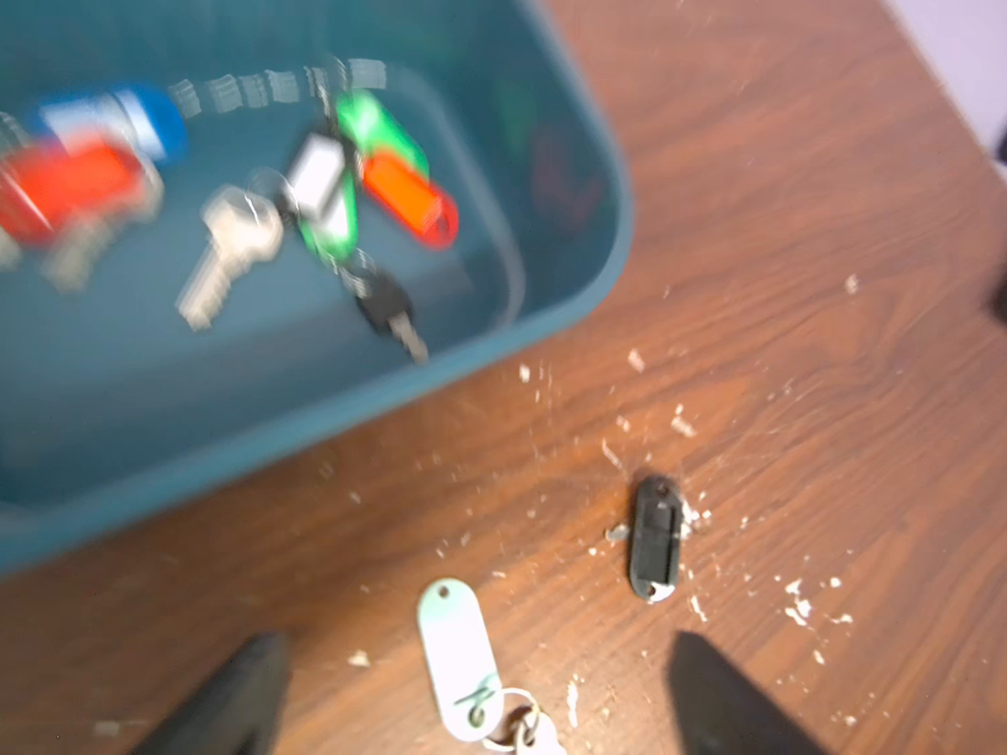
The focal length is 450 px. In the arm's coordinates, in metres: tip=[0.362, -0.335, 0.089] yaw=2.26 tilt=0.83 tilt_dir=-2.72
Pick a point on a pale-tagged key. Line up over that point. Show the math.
Pale-tagged key: pixel (460, 652)
Spot straight below the gripper: (410, 601)
Offset right in the image ~ 0.018 m
Offset up in the image ~ -0.016 m
Image right, in the arm's axes = (cos(yaw), sin(yaw)) = (cos(2.26), sin(2.26)) = (-0.636, 0.772)
Image up, in the arm's axes = (-sin(yaw), cos(yaw)) = (-0.772, -0.636)
Move = offset right * image right + offset up * image up = 0.018 * (-0.636, 0.772) + (-0.016) * (-0.772, -0.636) = (0.001, 0.024) m
New position = tip + move = (0.362, -0.335) + (0.001, 0.024) = (0.363, -0.311) m
Length of the move = sqrt(0.001**2 + 0.024**2) = 0.024 m
Already lined up (within 0.02 m)? 0.024 >= 0.02, so no
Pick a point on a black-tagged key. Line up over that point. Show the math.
Black-tagged key: pixel (654, 537)
Spot straight below the gripper: (410, 601)
Offset right in the image ~ 0.103 m
Offset up in the image ~ 0.020 m
Image right, in the arm's axes = (cos(yaw), sin(yaw)) = (cos(2.26), sin(2.26)) = (-0.636, 0.772)
Image up, in the arm's axes = (-sin(yaw), cos(yaw)) = (-0.772, -0.636)
Move = offset right * image right + offset up * image up = 0.103 * (-0.636, 0.772) + 0.020 * (-0.772, -0.636) = (-0.081, 0.067) m
New position = tip + move = (0.362, -0.335) + (-0.081, 0.067) = (0.281, -0.268) m
Length of the move = sqrt((-0.081)**2 + 0.067**2) = 0.105 m
Already lined up (within 0.02 m)? 0.105 >= 0.02, so no
